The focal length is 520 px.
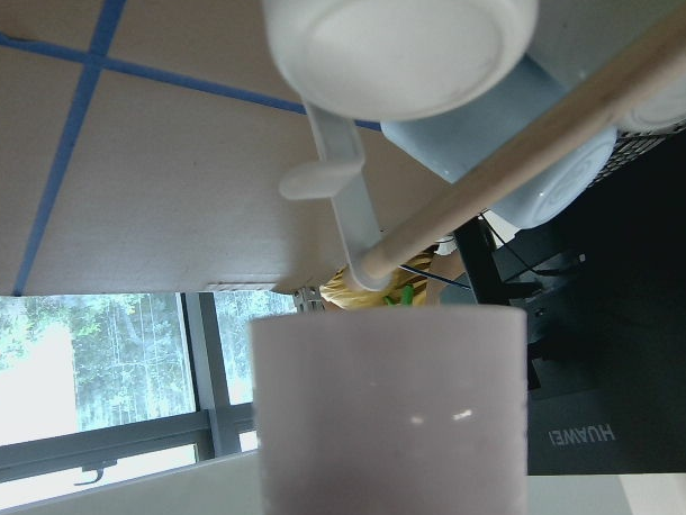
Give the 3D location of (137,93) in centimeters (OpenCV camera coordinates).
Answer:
(-13.1, -10.5, 33.4)

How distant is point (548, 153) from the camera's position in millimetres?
145

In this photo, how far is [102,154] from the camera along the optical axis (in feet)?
1.264

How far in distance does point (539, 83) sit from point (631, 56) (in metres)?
0.081

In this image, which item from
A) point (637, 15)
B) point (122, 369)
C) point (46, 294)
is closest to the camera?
point (637, 15)

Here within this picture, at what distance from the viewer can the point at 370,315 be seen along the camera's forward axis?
3.74 inches

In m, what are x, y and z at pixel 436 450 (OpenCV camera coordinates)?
(0.017, 0.035, 0.093)

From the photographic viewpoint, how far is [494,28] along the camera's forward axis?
4.14 inches

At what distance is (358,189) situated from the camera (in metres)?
0.239

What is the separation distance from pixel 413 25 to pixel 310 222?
19.18 inches

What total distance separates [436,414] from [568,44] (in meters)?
0.138

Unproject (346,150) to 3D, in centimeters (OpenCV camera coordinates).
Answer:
(0.1, -3.3, 16.2)

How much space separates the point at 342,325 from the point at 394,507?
3.4 cm

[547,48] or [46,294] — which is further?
[46,294]

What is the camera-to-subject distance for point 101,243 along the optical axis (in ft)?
1.693

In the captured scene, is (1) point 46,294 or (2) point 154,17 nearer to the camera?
(2) point 154,17

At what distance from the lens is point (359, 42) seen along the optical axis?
10.8cm

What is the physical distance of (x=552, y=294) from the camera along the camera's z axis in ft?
2.169

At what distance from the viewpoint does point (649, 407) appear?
0.540 meters

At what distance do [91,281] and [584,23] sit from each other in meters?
0.579

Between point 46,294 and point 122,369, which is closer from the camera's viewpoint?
point 46,294

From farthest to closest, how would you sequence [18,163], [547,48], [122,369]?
1. [122,369]
2. [18,163]
3. [547,48]

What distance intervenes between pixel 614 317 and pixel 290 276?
41.6 centimetres
